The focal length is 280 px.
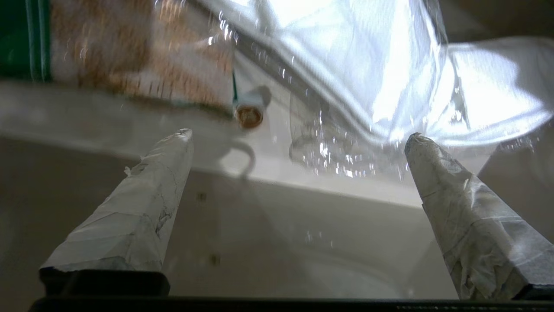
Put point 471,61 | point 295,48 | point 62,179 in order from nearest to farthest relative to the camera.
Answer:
point 295,48 → point 62,179 → point 471,61

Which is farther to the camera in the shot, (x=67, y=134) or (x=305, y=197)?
(x=305, y=197)

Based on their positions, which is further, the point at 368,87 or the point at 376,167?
the point at 376,167

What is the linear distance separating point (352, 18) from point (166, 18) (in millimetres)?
105

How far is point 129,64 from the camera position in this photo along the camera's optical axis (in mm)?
159

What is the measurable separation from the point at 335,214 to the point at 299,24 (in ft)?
0.681

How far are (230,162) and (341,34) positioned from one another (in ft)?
0.478

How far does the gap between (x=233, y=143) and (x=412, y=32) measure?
0.159 m

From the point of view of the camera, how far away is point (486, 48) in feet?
0.847

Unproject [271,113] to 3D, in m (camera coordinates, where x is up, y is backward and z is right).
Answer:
(0.039, -0.247, -0.008)

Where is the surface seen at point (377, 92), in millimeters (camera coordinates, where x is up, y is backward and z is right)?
(45, -194, 68)

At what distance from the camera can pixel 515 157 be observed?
362 mm

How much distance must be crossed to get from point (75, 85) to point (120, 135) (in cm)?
6.2

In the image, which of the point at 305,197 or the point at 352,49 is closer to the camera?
the point at 352,49

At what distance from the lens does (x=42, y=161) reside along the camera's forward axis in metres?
0.195

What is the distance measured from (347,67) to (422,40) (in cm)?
6.6

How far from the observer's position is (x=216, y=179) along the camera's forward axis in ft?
0.833

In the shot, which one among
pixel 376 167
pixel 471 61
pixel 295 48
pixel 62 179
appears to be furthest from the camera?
pixel 376 167

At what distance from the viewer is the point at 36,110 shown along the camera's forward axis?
7.39 inches

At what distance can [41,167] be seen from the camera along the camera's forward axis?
0.637ft

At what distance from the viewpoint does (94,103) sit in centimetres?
19.7

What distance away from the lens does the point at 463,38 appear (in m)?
0.274

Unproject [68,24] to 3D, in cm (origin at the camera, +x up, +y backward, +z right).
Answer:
(6.7, -13.9, -10.6)
